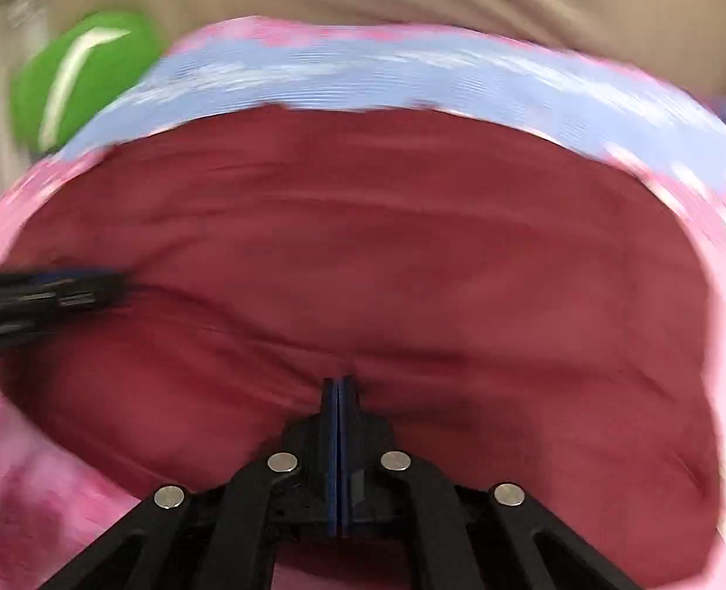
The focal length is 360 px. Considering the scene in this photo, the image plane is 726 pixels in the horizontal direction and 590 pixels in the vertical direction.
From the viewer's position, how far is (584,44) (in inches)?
14.53

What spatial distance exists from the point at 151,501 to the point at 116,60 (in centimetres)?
82.5

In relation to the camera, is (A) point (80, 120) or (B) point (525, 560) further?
(A) point (80, 120)

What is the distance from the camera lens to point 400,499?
2.67 inches

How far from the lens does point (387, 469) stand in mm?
73

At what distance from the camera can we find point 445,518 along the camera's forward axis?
5.6 centimetres

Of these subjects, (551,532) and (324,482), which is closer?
(551,532)

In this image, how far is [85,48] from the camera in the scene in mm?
433

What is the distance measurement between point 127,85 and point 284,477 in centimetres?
80.7

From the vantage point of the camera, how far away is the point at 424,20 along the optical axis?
41.6 centimetres

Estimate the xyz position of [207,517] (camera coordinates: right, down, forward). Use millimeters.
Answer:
(-32, 47, 59)

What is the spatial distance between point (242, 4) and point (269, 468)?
63.7 cm

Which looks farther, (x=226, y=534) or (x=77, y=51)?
(x=77, y=51)

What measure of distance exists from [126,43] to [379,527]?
86.6cm

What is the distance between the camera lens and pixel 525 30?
1.276 feet

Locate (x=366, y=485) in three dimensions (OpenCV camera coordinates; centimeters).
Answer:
(0.1, 4.2, 7.2)

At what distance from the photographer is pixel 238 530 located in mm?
52

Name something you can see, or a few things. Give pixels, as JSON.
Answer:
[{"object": "maroon quilted jacket", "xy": [367, 235]}]
